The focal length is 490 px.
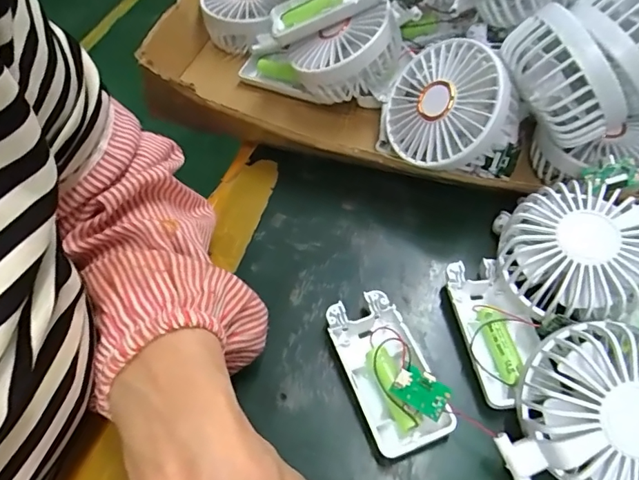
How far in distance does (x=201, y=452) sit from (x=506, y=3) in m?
0.330

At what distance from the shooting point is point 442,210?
1.204 feet

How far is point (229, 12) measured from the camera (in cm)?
45.6

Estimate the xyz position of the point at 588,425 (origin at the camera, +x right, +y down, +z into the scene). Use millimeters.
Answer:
(125, 86, 224)

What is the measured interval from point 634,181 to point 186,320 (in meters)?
0.278

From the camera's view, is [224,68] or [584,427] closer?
[584,427]

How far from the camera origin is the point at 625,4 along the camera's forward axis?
0.292m

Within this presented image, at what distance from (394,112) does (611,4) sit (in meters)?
0.146

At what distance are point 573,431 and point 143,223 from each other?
238 millimetres

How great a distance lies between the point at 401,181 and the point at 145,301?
0.714 feet

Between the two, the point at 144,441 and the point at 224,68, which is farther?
the point at 224,68

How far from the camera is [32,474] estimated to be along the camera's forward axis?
20.2 cm

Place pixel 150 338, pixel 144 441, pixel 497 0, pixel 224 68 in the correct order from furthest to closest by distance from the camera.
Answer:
pixel 224 68 → pixel 497 0 → pixel 150 338 → pixel 144 441

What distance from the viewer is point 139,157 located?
298mm

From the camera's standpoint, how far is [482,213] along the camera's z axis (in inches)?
14.15

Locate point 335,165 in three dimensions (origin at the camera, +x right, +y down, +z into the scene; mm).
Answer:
(13, -60, 397)

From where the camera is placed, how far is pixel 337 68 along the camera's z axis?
1.187ft

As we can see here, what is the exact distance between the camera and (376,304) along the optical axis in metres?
0.308

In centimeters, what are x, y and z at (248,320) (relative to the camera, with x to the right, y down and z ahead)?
(-3.9, 4.4, 27.1)

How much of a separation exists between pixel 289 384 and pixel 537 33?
0.254 meters

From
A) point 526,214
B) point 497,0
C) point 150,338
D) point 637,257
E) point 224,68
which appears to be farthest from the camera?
point 224,68

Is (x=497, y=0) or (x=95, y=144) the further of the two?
(x=497, y=0)

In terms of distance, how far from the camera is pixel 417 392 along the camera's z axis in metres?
0.262
